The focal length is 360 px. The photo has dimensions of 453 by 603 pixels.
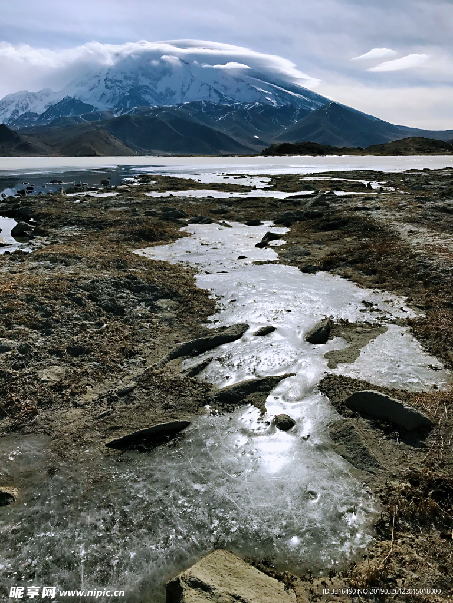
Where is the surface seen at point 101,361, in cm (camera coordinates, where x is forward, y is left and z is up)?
(917, 315, -152)

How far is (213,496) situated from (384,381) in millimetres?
4829

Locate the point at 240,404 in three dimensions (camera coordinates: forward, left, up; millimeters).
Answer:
(7934, -315, -2241)

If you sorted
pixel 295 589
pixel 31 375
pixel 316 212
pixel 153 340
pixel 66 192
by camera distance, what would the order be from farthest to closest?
pixel 66 192 → pixel 316 212 → pixel 153 340 → pixel 31 375 → pixel 295 589

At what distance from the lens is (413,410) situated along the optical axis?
6965 mm

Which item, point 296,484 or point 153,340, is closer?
point 296,484

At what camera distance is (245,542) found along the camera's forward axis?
16.8ft

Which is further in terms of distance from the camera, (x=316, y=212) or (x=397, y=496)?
(x=316, y=212)

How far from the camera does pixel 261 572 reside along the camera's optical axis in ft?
14.9

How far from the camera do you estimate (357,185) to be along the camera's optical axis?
150 ft

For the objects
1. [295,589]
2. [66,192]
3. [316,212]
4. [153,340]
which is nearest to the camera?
[295,589]

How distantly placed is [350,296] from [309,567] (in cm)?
1039

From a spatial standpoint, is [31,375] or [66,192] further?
[66,192]

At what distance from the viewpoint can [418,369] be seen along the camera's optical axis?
8.90 m

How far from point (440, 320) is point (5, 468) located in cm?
1165

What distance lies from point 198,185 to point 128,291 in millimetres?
44956

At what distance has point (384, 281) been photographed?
1518 cm

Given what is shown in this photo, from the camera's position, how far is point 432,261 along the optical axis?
50.9 ft

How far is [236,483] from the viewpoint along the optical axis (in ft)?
19.8

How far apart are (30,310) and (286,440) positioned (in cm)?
789

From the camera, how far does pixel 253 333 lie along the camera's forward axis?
10711 mm

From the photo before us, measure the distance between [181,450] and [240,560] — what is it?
2.36 m

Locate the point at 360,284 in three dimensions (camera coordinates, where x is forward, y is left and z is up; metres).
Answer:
(15.02, -5.53, 0.69)
